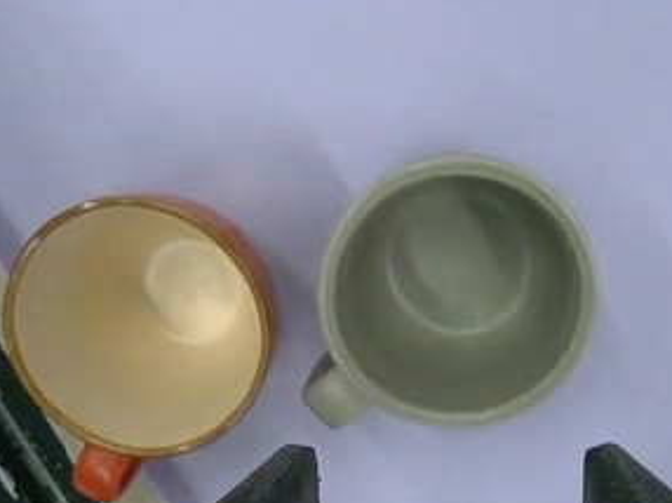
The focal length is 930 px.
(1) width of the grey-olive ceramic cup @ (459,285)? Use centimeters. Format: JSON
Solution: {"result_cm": 6.5}
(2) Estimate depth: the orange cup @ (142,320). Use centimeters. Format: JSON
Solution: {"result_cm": 26.5}
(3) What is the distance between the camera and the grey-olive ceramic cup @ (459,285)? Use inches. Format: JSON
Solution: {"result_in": 10.5}
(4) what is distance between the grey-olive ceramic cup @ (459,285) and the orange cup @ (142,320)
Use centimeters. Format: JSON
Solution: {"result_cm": 9.2}
